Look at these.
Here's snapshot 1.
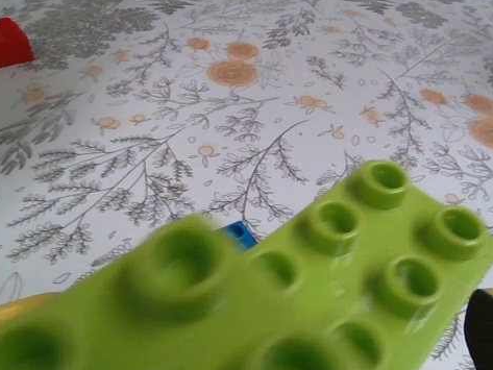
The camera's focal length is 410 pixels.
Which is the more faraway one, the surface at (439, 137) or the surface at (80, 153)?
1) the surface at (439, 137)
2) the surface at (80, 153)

1)

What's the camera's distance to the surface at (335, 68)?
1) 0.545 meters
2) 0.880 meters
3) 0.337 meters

3)

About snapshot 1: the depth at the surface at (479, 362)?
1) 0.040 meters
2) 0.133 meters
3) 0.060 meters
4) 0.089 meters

4)

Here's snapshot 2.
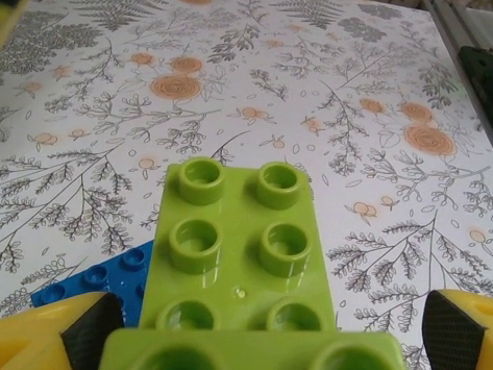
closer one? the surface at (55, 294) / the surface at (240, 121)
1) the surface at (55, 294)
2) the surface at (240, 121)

1)

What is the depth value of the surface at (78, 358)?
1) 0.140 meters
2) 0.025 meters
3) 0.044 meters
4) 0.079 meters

4)

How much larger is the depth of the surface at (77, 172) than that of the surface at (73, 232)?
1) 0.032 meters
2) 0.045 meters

1)

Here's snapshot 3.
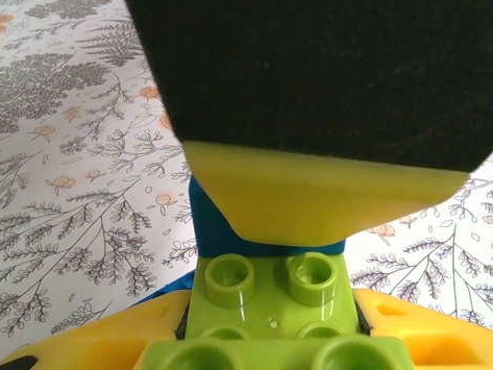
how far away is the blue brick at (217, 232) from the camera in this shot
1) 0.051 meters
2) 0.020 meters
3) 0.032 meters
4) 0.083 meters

4)

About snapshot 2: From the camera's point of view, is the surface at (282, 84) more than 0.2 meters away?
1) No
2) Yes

2)

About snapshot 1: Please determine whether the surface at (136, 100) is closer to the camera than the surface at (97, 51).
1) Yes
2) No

1)

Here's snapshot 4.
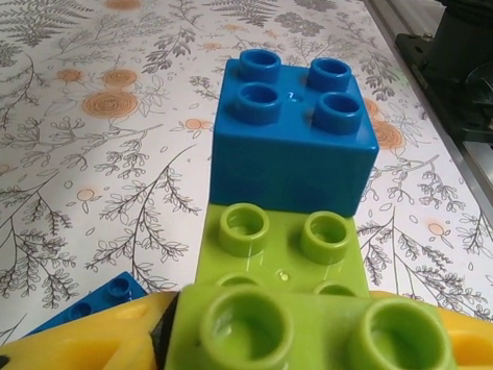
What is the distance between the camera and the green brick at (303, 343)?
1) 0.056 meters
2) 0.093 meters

1)

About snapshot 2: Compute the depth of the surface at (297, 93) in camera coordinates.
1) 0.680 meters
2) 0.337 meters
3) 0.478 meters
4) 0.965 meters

2)

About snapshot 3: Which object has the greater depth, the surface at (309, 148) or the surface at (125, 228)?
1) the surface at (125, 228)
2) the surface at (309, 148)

1)

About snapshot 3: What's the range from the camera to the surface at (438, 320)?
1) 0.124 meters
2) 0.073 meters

2)

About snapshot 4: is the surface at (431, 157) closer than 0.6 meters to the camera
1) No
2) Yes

2)

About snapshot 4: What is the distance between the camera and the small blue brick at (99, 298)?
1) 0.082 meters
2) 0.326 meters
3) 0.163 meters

3)

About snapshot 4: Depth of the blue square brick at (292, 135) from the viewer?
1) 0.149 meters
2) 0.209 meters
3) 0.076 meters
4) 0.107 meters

3)

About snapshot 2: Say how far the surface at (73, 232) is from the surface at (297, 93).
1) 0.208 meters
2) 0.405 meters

1)

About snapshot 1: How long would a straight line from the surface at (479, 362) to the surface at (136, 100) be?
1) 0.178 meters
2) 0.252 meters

2)

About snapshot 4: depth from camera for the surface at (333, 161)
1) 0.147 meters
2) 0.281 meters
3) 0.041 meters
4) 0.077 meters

4)

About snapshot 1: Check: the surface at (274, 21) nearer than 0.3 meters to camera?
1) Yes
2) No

2)

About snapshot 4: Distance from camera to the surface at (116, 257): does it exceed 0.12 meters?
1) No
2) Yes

2)

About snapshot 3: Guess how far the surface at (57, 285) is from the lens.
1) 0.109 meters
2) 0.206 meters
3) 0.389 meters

2)

